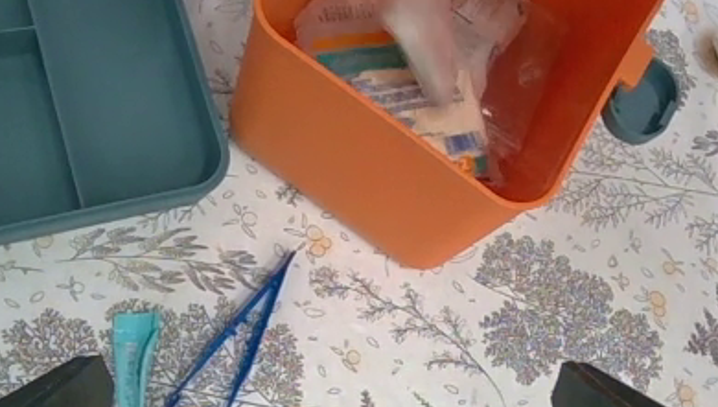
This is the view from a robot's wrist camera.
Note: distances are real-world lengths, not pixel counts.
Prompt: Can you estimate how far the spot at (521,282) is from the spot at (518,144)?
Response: around 81 millimetres

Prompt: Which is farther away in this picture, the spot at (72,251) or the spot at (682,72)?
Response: the spot at (682,72)

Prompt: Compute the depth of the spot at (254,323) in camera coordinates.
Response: around 415 millimetres

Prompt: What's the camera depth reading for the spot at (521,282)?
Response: around 470 millimetres

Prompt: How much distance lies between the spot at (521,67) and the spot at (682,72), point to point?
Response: around 143 millimetres

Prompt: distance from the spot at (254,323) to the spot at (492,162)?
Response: around 158 millimetres

